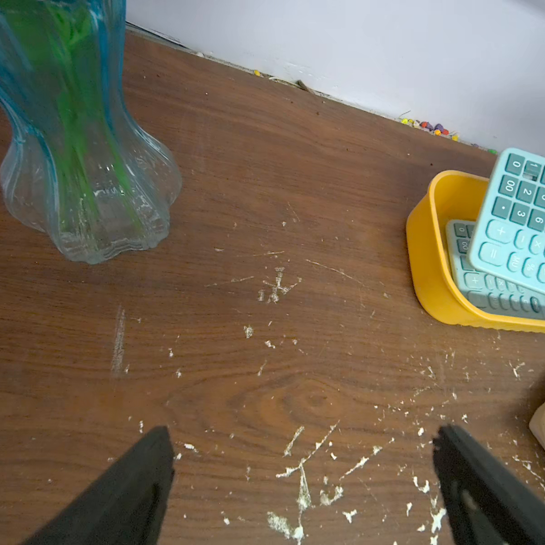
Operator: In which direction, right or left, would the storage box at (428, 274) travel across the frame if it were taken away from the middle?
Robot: Right.
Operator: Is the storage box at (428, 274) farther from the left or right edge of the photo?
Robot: Left.
